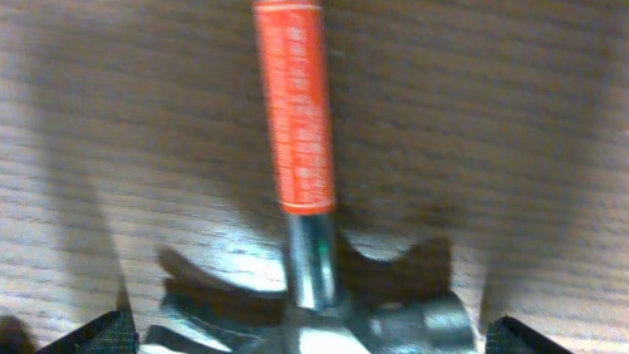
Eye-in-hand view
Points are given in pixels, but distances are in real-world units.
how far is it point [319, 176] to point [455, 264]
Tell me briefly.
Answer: 43 mm or so.
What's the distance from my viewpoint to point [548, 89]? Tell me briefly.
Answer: 80 mm from the camera.
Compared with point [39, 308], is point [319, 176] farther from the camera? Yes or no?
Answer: No.
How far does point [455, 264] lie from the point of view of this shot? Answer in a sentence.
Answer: The camera is 92 mm from point [455, 264].
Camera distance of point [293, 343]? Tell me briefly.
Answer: Looks like 82 mm.
